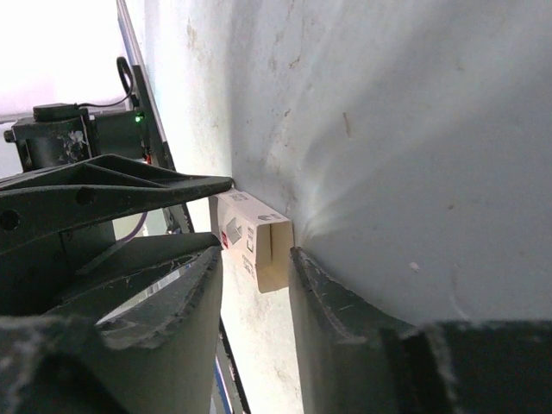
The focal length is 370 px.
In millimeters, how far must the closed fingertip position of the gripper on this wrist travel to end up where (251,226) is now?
11

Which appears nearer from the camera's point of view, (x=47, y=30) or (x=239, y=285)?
(x=239, y=285)

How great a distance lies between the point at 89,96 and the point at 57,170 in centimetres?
68.5

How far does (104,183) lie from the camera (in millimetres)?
193

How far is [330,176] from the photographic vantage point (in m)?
0.121

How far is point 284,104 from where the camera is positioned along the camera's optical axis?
142 millimetres

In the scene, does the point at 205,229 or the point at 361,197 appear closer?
the point at 361,197

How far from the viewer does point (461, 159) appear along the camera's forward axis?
7.7 cm

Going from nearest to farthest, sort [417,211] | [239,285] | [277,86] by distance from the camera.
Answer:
1. [417,211]
2. [277,86]
3. [239,285]

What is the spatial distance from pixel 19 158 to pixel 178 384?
0.428 meters

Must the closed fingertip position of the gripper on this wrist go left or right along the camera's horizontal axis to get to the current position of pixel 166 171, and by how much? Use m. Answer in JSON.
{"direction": "left", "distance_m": 0.057}

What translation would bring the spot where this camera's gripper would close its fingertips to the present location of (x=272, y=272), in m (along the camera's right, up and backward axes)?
(0.008, -0.010, -0.009)

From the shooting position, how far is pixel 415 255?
9.3 centimetres

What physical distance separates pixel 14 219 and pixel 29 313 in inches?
1.85

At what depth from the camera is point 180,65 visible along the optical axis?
0.927 ft

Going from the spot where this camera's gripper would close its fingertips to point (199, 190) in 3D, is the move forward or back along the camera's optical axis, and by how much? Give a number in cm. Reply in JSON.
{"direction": "forward", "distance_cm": 4.6}

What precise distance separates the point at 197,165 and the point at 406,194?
0.736 ft

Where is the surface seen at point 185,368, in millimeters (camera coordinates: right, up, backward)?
(-18, -31, -71)

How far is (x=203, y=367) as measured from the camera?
9.3 cm

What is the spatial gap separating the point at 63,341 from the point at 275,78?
0.129 metres

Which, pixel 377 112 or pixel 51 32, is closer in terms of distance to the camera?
pixel 377 112

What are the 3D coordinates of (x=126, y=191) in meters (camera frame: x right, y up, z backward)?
(-0.071, 0.008, -0.172)

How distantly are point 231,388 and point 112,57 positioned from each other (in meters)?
0.654

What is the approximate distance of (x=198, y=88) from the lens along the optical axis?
0.246 metres

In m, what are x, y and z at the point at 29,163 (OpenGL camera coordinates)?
(-0.271, 0.048, -0.391)

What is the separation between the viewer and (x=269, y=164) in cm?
16.4

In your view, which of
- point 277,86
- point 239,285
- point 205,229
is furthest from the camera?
point 205,229
